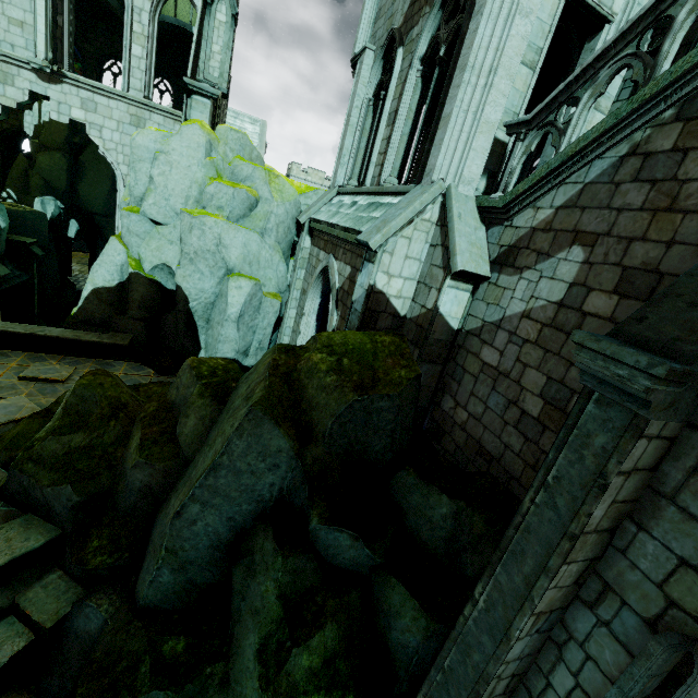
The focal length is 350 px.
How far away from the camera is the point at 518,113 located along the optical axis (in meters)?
6.54

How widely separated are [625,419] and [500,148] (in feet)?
19.5

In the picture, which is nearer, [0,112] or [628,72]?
[628,72]

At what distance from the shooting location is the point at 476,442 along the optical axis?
6.20 meters

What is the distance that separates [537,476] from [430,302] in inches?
159

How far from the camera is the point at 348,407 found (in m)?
5.20

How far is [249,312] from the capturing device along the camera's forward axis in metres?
12.1

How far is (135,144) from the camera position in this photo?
11961 mm

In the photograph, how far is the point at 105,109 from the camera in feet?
48.9

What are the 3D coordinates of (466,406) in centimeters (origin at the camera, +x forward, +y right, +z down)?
(654, 220, 107)

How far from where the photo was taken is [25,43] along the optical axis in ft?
44.7

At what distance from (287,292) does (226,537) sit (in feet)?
32.4

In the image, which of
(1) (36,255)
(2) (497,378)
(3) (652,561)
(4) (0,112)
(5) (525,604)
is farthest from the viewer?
(1) (36,255)

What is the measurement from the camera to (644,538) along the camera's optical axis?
2990 millimetres

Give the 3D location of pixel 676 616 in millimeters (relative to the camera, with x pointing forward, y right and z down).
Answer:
(2734, 2568, 2098)

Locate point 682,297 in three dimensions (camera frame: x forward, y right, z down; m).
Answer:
(2.86, 2.73, -0.42)

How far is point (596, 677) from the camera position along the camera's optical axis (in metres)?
3.19

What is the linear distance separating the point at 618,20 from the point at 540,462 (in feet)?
27.3

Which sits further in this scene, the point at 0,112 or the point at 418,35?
the point at 0,112

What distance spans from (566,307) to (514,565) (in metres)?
3.45

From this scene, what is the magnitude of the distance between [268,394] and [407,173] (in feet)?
21.7

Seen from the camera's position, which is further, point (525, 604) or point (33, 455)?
point (33, 455)

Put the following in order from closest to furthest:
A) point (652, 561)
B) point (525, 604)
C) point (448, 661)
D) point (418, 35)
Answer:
point (652, 561)
point (525, 604)
point (448, 661)
point (418, 35)
